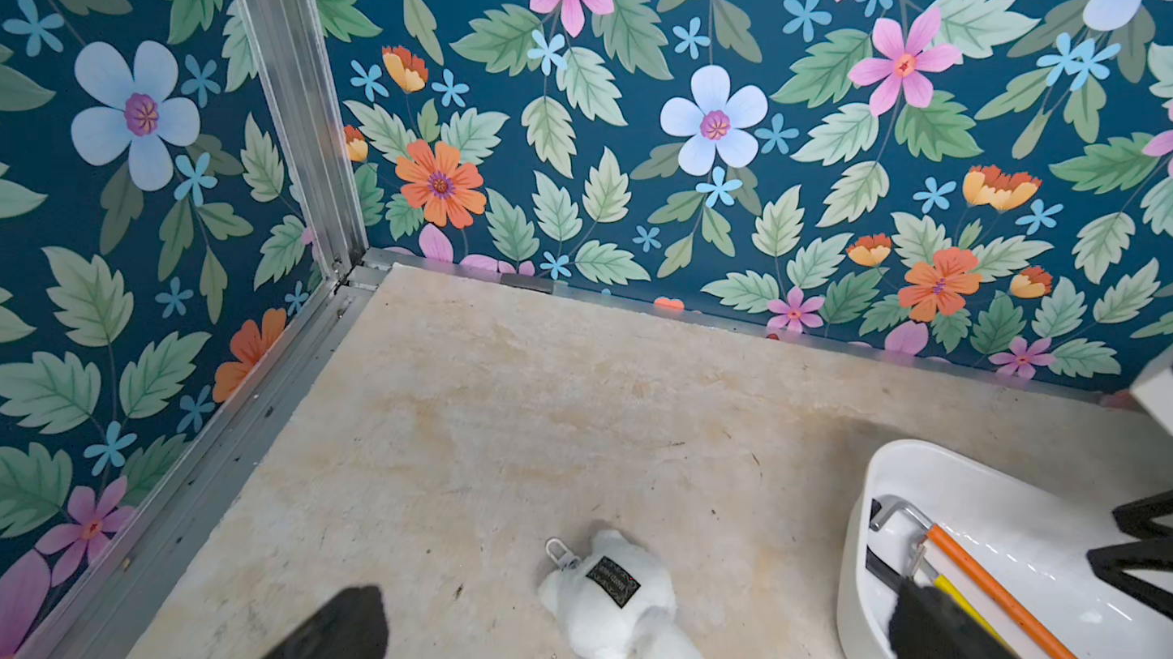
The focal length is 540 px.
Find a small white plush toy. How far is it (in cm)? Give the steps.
Location: (606, 594)
Edge pixels: (567, 640), (674, 597)
Size in the image = sqrt((674 - 567)^2 + (640 - 597)^2) = 115 px
True size: about 6.6 cm
Distance = focal length * true size / size in the image = 540 * 6.6 / 115 = 31.0 cm
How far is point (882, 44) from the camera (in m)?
0.41
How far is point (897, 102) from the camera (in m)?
0.43
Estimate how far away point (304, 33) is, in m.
0.44
